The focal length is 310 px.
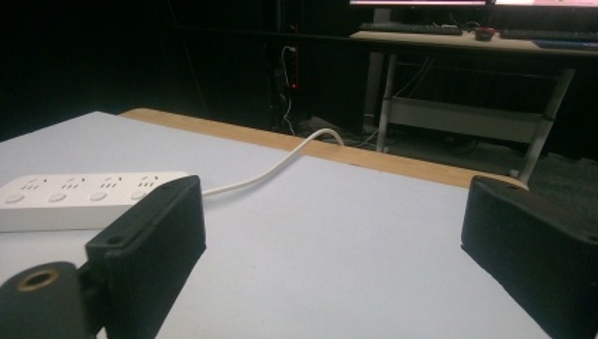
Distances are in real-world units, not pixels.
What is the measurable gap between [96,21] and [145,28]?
0.755 ft

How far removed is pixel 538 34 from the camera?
4.146 feet

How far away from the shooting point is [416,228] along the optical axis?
33.8 centimetres

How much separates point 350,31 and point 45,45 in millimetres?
1603

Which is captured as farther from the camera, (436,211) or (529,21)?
(529,21)

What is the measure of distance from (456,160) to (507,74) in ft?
1.963

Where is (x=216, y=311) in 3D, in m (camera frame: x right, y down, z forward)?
(-0.066, 0.114, 0.245)

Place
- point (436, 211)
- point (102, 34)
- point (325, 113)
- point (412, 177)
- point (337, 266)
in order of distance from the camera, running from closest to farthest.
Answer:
point (337, 266)
point (436, 211)
point (412, 177)
point (102, 34)
point (325, 113)

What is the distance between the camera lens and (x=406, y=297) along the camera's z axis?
0.260m

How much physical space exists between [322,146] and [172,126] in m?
0.301

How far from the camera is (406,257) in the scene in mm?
300

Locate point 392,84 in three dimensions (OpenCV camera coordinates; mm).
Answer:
(529, -477, 1717)

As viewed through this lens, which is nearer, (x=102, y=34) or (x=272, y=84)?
(x=102, y=34)

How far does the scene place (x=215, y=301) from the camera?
0.833ft

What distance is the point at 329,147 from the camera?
1.731ft

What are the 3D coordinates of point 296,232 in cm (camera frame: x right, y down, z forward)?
(-0.2, 6.8, 33.0)

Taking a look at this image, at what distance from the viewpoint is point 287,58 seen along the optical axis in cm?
220.6

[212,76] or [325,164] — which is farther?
[212,76]

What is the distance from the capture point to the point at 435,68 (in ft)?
6.774

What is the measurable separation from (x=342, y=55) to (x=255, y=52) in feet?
2.294

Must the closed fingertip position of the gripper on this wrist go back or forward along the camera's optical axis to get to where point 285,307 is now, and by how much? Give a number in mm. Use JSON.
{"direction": "forward", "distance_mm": 138}

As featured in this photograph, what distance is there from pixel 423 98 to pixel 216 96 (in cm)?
142.1

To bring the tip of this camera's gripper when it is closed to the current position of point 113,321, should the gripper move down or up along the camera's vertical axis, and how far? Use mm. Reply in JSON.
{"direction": "down", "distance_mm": 25}

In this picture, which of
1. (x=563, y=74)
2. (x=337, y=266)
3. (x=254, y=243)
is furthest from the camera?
(x=563, y=74)

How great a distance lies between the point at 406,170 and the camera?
46.5 centimetres

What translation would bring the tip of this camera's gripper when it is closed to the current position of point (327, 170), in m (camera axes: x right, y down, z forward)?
(0.034, -0.005, 0.338)

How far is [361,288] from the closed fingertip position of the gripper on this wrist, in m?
0.189
